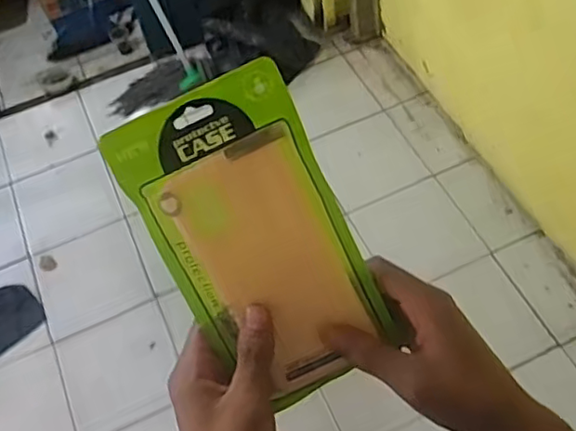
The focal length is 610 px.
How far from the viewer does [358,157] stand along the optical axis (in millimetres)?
2000

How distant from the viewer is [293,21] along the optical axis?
2.363 metres

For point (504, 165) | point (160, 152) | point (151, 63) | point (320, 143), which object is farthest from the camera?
point (151, 63)

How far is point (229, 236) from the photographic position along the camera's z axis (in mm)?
372

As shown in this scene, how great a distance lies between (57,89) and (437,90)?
1.356 metres

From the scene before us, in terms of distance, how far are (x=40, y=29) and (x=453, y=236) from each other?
1787 millimetres

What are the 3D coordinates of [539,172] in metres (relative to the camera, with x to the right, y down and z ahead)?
(0.702, -0.121, 1.708)

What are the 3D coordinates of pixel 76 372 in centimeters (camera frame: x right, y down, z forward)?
(-58.9, 43.6, 170.3)

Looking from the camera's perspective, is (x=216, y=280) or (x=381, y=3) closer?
(x=216, y=280)

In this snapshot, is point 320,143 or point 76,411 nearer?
point 76,411

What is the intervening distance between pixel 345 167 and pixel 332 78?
15.60 inches

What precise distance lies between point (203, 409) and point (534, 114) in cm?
151.7

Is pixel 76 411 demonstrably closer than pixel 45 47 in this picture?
Yes

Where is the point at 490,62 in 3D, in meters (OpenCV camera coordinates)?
(0.574, -0.432, 1.727)

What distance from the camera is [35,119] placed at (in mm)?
2107

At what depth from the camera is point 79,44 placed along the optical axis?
8.013 ft

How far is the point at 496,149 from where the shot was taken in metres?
1.845

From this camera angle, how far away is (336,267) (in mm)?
386

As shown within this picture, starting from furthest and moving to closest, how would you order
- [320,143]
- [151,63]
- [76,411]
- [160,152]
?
[151,63] > [320,143] > [76,411] > [160,152]

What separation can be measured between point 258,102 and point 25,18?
2.396m

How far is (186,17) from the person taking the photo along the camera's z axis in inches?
85.87

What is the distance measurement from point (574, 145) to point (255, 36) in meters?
1.089

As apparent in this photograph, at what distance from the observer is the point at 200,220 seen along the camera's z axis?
36.7 centimetres
